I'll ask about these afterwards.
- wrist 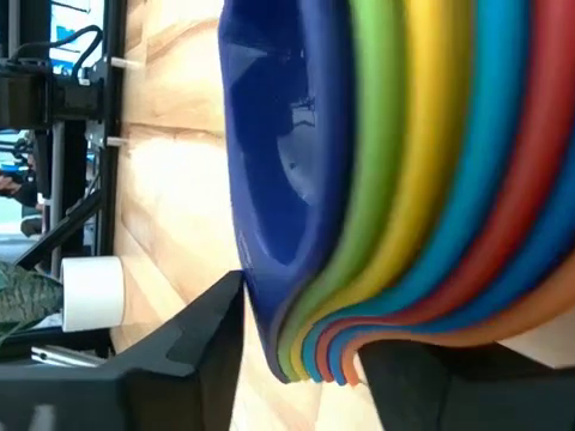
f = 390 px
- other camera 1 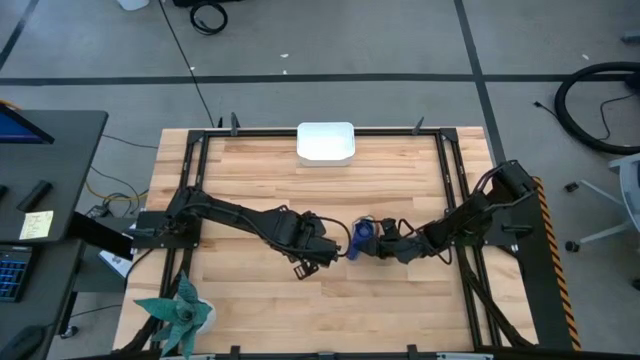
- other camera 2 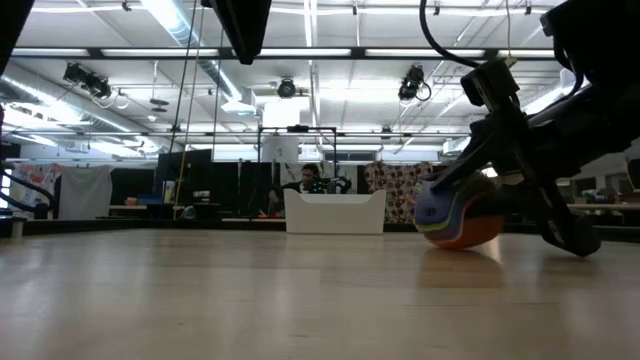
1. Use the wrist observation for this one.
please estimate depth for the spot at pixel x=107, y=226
From the lens, the spot at pixel x=107, y=226 is about 57.1 cm away.
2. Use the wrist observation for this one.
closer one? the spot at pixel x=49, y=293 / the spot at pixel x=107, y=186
Between the spot at pixel x=49, y=293 and the spot at pixel x=107, y=186, the one that comes first in depth is the spot at pixel x=49, y=293.
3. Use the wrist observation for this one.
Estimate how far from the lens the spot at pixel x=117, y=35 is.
The depth of the spot at pixel x=117, y=35 is 52.9 cm.
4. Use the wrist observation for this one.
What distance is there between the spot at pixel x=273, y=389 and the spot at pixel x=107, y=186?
The actual distance between the spot at pixel x=273, y=389 and the spot at pixel x=107, y=186 is close to 46.0 cm.
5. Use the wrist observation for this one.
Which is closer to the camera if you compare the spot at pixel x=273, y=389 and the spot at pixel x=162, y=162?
For the spot at pixel x=273, y=389 versus the spot at pixel x=162, y=162, closer to the camera is the spot at pixel x=273, y=389.
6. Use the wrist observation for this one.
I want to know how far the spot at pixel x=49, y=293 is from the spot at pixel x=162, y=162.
The segment joining the spot at pixel x=49, y=293 and the spot at pixel x=162, y=162 has a length of 25.5 cm.
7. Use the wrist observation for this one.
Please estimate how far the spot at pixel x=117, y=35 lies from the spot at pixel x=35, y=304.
The segment joining the spot at pixel x=117, y=35 and the spot at pixel x=35, y=304 has a length of 37.8 cm.
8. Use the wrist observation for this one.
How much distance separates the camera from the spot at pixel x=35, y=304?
The photo places the spot at pixel x=35, y=304 at a depth of 45.8 cm.
